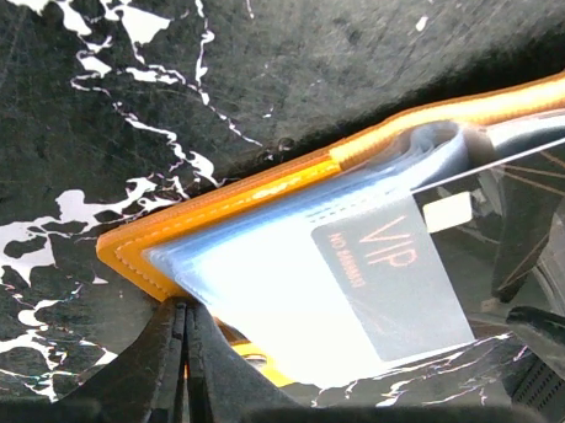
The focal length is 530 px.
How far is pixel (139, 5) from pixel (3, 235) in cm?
6.4 centimeters
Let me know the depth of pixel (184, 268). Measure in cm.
12.1 centimeters
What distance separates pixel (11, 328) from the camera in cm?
14.3 centimeters
